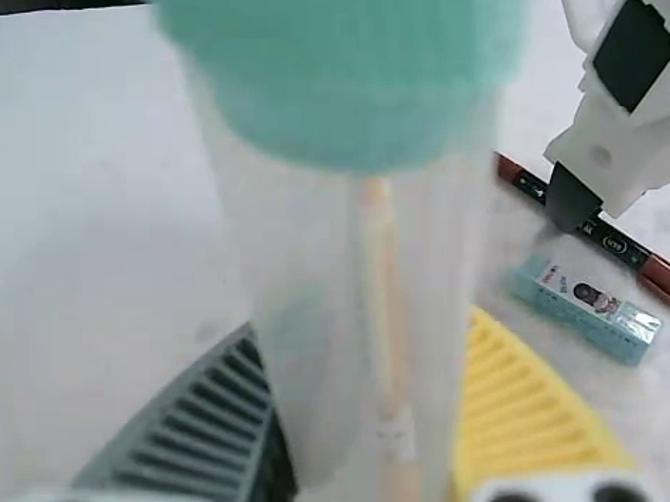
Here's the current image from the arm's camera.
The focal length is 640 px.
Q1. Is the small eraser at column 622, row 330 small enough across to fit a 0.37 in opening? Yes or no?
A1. no

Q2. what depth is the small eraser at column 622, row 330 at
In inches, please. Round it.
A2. 10

